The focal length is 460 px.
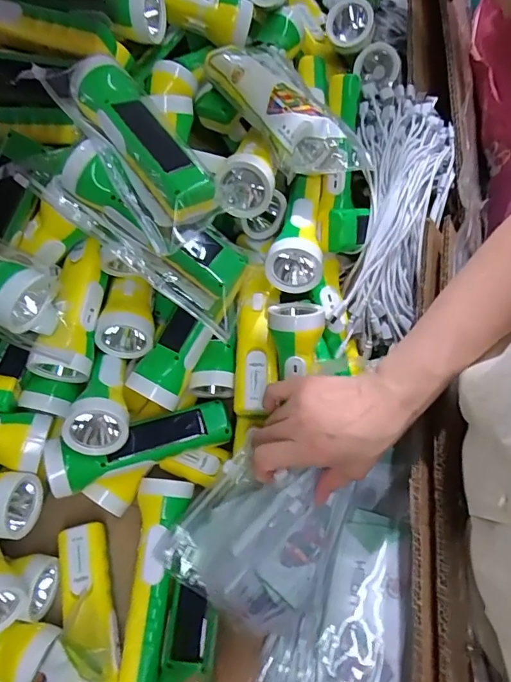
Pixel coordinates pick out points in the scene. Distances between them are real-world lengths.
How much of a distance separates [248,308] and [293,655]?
1.057ft

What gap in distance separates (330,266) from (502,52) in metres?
0.398

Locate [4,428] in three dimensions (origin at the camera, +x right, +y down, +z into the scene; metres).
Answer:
(-0.216, 0.075, 0.394)

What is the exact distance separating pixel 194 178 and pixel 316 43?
332 mm

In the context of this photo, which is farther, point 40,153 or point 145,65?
point 145,65

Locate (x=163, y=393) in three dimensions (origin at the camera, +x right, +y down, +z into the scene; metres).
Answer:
(-0.083, 0.047, 0.414)

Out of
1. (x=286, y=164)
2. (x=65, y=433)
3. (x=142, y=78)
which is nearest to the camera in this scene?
(x=65, y=433)

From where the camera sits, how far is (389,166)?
1.534ft

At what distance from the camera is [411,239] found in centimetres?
45.5

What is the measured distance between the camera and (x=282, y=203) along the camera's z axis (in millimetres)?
461

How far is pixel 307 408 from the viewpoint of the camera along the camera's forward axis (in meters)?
0.354

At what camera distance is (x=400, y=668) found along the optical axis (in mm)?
398

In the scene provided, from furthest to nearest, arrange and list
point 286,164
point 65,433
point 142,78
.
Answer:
point 142,78
point 286,164
point 65,433

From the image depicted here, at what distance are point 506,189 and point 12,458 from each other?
2.293 feet

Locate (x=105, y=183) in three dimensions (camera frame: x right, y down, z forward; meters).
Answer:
(-0.124, -0.130, 0.380)

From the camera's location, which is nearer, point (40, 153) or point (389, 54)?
point (40, 153)

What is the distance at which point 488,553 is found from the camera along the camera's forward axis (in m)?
0.270

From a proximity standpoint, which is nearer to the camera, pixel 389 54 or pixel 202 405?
pixel 202 405

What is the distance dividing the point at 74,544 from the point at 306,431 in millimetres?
252

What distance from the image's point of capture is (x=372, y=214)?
0.457 meters

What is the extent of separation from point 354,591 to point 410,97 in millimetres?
511

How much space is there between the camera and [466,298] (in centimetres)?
34.5

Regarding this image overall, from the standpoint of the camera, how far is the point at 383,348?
482mm
